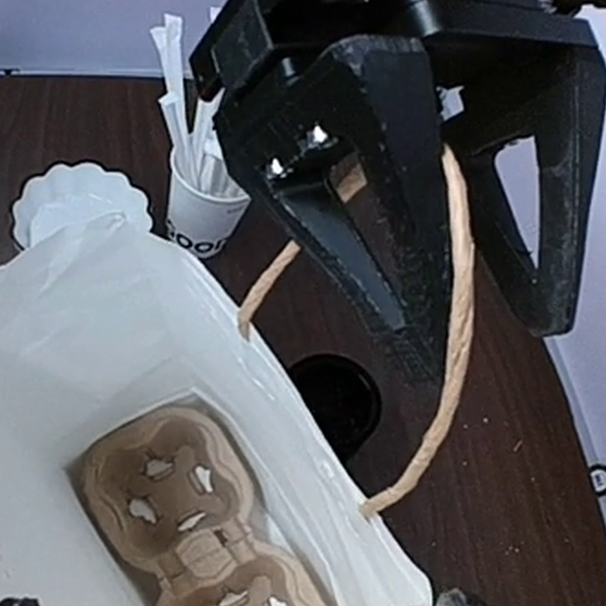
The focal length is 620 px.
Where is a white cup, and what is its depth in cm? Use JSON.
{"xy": [202, 220], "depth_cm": 57.5}
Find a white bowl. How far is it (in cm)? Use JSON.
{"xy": [66, 196], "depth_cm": 60.9}
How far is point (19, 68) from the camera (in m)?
0.784
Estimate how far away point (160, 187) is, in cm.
67.1
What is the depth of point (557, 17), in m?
0.135
